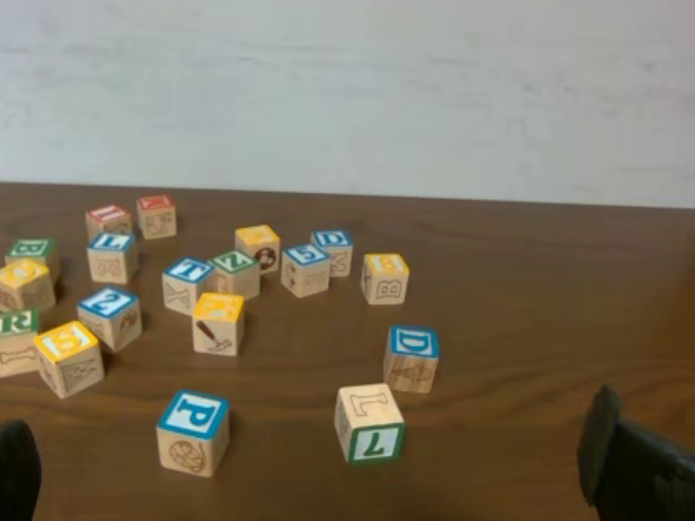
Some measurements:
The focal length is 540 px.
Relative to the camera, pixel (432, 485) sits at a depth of 29.1 cm.
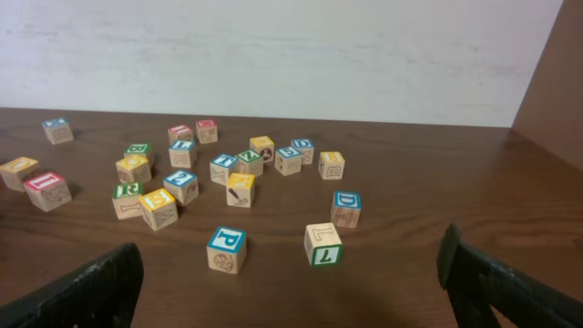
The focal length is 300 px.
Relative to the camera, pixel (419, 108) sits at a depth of 63.9 cm.
